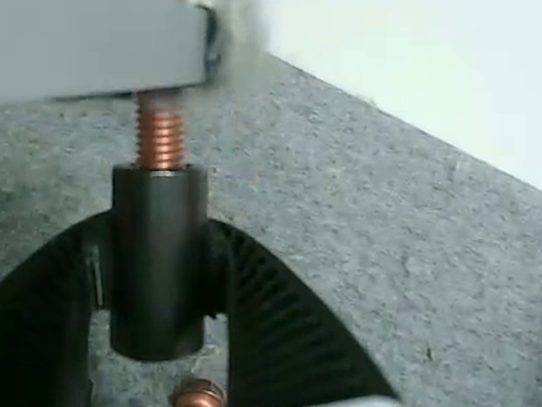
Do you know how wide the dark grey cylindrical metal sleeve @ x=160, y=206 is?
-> 18 millimeters.
